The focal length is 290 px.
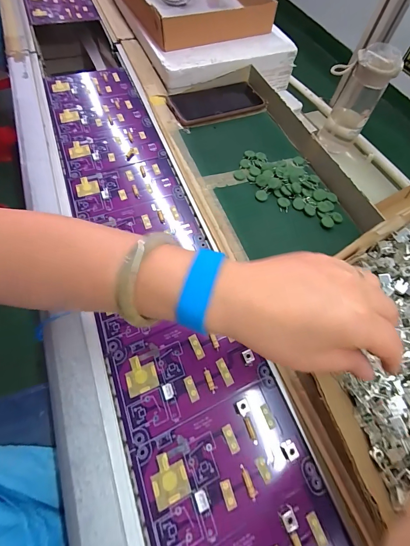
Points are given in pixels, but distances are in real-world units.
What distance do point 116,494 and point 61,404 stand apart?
0.276ft

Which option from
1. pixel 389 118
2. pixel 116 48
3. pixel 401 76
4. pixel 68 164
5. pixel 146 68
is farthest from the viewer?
pixel 389 118

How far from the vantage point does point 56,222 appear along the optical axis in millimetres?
231

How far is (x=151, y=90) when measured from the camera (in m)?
0.478

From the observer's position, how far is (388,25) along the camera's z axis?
0.441 meters

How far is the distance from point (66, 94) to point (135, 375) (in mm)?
484

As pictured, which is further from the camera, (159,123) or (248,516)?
(159,123)

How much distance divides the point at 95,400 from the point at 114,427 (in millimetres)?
28

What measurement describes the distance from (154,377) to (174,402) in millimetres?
30

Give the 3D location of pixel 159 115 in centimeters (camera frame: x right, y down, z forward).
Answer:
(-7.7, -27.5, 46.1)

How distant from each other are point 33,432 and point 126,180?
1.105 ft

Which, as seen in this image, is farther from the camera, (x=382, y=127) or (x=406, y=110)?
(x=382, y=127)

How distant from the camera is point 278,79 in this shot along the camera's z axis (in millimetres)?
555

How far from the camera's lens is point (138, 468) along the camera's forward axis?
11.65 inches

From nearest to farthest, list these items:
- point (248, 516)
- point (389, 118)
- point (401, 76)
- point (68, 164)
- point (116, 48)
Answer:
1. point (248, 516)
2. point (68, 164)
3. point (116, 48)
4. point (401, 76)
5. point (389, 118)

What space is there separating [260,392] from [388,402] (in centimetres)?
11.4

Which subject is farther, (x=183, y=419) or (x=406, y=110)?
(x=406, y=110)

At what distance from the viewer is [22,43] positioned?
0.531m

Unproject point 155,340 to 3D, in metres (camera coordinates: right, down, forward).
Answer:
(-0.050, 0.062, 0.331)

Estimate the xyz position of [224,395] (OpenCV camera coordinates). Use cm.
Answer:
(2.1, 11.0, 31.7)

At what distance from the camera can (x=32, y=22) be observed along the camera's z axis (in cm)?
59.4

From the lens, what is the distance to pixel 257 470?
298mm

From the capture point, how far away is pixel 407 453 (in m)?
0.265
